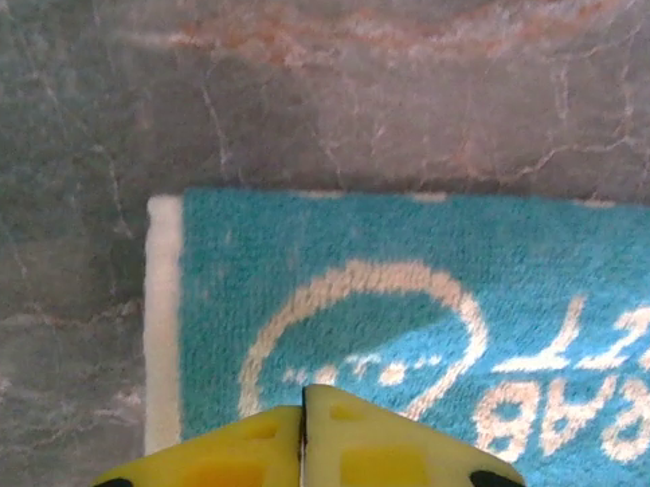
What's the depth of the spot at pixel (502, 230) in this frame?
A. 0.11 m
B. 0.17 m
A
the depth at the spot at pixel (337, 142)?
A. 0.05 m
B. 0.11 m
B
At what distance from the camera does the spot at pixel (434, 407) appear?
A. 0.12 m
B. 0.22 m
A
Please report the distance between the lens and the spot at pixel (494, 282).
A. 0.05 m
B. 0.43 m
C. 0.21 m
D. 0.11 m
D
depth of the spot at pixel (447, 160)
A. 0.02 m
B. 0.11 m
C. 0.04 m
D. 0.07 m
B
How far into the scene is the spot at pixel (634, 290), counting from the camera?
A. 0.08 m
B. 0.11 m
B
